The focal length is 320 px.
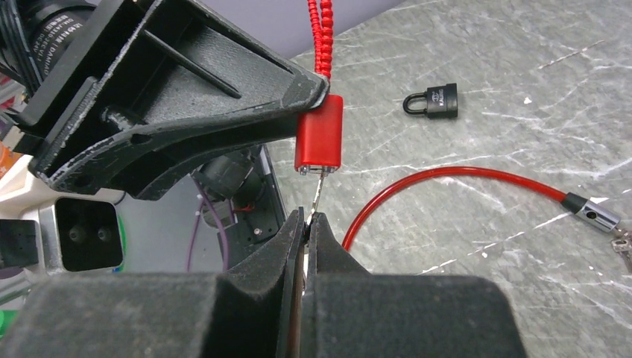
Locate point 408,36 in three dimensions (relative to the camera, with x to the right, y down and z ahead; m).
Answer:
(0.169, -0.277, 0.631)

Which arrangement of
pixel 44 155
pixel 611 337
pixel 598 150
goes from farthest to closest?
1. pixel 598 150
2. pixel 611 337
3. pixel 44 155

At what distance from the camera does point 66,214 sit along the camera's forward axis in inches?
6.74

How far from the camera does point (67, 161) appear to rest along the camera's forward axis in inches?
5.38

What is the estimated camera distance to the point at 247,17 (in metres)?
0.619

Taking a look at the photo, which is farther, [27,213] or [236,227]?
[236,227]

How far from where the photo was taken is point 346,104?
2.005ft

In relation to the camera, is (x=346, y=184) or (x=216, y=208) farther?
(x=216, y=208)

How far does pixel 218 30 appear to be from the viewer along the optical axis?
5.60 inches

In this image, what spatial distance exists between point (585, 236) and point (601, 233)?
0.019 meters

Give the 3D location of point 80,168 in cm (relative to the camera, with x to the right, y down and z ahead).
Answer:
(-10.2, -0.4, 13.6)

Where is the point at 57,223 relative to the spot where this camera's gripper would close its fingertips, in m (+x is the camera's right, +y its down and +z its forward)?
(-0.131, 0.005, 0.016)

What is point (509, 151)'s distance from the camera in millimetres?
489

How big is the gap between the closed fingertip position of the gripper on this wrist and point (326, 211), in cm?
39.2

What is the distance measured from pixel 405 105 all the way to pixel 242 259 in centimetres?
38.3

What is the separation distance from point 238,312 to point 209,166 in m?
0.449

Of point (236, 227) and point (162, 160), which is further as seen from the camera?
point (236, 227)

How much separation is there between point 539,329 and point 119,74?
49.7 centimetres

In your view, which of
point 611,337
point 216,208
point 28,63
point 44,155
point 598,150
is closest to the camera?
point 44,155

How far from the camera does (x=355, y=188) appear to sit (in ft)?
1.772

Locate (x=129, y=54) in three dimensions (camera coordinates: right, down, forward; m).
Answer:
(-0.081, -0.052, 0.135)

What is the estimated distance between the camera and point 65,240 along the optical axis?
16.6 cm

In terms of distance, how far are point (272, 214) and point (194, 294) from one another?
1.747 ft

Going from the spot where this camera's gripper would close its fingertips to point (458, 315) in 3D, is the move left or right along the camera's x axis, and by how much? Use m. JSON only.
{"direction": "right", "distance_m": 0.019}

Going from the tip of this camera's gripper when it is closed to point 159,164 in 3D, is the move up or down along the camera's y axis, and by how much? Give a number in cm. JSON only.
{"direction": "up", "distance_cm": 2.6}

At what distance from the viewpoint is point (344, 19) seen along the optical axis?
68.1cm

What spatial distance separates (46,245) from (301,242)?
0.145 metres
